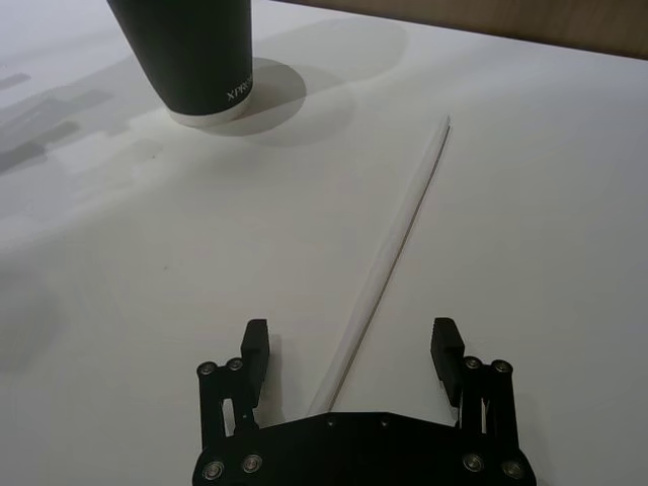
**What's the distance from my viewpoint to point (593, 109), in cm? Digits only.**
29.1

**When you look at this picture and think about how far things are from the camera, which would you say is nearer, point (288, 66) or point (165, 360)?**
point (165, 360)

**What distance separates point (56, 25) from the camera, in cm? Digits only.**
34.5

**Does point (562, 159) fall at a range of less than 60 centimeters from the camera?**
yes

**From this vantage point, how far off is point (401, 188), in cm? Digits only.**
24.4

**So how far is point (165, 360) from point (136, 457), in cm? Digits only.**
3.9

**Guess how far point (136, 457) is from the lens. (Unit: cm) Digits only.**
15.9

**Give the 3D distance separating point (593, 109) and point (288, 66). (Unit: cm) Digits only.**
23.3

